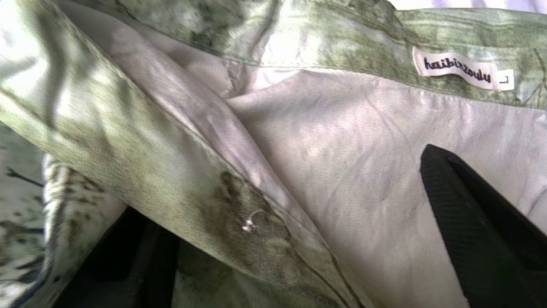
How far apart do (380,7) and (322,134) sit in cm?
7.7

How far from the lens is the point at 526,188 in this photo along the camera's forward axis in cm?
18.6

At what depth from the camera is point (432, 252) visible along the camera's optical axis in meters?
0.156

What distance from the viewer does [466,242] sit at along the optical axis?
70 millimetres

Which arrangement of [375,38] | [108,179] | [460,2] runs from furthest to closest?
1. [460,2]
2. [375,38]
3. [108,179]

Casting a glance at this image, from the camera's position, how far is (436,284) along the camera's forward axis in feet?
0.495

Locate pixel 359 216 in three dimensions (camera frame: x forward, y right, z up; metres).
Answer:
(0.147, 0.033, -0.024)

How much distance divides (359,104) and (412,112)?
1.05 inches

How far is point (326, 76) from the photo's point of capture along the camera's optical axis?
0.509 ft

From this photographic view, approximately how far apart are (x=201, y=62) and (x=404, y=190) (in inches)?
3.82

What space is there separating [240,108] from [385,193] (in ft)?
0.225

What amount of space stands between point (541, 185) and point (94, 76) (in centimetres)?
20.7

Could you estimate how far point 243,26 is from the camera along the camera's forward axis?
0.154m

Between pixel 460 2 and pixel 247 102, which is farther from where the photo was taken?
pixel 460 2

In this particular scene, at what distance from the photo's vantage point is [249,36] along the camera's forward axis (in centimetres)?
15.3

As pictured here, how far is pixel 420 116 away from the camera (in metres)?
0.170

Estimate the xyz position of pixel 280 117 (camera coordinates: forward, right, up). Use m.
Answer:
(0.144, 0.003, 0.013)

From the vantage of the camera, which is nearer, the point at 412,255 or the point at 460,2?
the point at 412,255

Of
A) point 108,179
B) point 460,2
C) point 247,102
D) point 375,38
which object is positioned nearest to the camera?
point 108,179

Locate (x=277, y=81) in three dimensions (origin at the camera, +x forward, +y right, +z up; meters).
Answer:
(0.148, 0.001, 0.027)

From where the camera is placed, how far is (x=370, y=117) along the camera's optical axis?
161 mm

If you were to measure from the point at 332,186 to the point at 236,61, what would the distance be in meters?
0.060

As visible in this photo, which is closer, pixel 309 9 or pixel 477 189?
pixel 477 189
